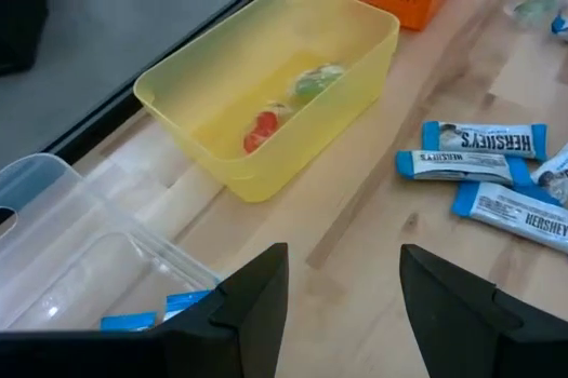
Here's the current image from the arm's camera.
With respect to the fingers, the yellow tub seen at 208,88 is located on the left.
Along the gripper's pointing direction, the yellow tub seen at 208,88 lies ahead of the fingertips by 232 millimetres.
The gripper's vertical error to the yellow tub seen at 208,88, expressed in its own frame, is 41 millimetres up.
